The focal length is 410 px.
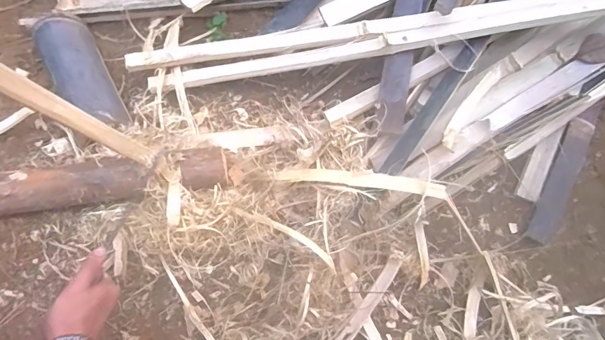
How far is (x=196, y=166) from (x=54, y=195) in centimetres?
21.0

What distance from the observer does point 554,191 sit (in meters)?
0.68

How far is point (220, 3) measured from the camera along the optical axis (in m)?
0.78

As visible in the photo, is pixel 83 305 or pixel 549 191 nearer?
pixel 83 305

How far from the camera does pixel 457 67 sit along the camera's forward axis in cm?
67.2

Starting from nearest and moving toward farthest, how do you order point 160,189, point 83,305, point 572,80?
1. point 83,305
2. point 160,189
3. point 572,80

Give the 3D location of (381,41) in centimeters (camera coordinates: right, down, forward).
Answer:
(13.0, -21.2, 67.8)

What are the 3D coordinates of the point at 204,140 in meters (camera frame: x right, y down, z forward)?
(-0.164, -0.049, 0.688)

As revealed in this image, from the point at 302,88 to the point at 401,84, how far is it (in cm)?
17.9

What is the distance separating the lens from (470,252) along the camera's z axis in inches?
25.55

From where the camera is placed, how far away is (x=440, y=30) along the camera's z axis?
0.67m

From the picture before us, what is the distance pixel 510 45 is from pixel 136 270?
0.73 metres

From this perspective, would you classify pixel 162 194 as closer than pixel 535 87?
Yes

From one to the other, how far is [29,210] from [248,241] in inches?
12.90

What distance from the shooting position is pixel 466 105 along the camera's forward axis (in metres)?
0.69

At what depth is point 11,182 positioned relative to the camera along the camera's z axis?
0.61 m

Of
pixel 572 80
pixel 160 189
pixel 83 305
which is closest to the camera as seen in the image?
pixel 83 305

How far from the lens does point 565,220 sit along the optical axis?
67.1 centimetres

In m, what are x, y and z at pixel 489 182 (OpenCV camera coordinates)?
(0.316, 0.022, 0.697)

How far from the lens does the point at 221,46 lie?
707 millimetres

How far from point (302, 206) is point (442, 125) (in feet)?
0.88

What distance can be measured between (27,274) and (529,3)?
0.89 metres

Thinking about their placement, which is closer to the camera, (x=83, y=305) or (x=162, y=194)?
(x=83, y=305)
